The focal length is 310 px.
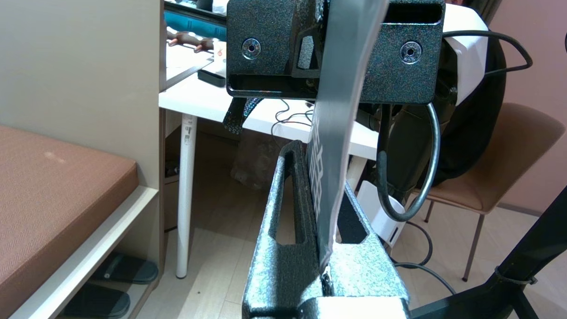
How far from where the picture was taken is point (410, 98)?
158 mm

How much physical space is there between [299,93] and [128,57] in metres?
0.686

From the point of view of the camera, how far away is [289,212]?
1601 millimetres

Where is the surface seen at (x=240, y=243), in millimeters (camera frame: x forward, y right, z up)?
(1348, -190, -372)

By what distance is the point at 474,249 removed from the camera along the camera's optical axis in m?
1.428

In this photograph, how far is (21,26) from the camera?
0.713 m

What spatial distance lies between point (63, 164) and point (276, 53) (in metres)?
0.812

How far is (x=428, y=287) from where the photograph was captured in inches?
53.34

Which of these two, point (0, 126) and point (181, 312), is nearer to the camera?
point (0, 126)

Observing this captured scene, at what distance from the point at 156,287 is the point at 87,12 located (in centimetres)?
87.4

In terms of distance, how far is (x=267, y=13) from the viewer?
154 millimetres

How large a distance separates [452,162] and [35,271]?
1.234 meters

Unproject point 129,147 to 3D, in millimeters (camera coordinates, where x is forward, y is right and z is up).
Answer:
(837, -425, 32)

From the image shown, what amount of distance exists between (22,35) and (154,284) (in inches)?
32.19

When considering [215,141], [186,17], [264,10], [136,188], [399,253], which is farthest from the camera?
[215,141]

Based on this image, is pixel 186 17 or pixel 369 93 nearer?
pixel 369 93

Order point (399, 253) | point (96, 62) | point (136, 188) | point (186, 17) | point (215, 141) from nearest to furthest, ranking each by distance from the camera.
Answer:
point (96, 62) < point (136, 188) < point (186, 17) < point (399, 253) < point (215, 141)

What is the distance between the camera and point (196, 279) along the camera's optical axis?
1.137 m

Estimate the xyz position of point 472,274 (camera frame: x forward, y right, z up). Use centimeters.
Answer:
(150.7, 92.7, -56.2)

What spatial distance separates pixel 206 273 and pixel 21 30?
0.933 metres

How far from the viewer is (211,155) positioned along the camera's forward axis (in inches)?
72.91

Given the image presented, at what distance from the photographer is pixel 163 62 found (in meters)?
0.729

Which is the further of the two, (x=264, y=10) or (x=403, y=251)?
(x=403, y=251)
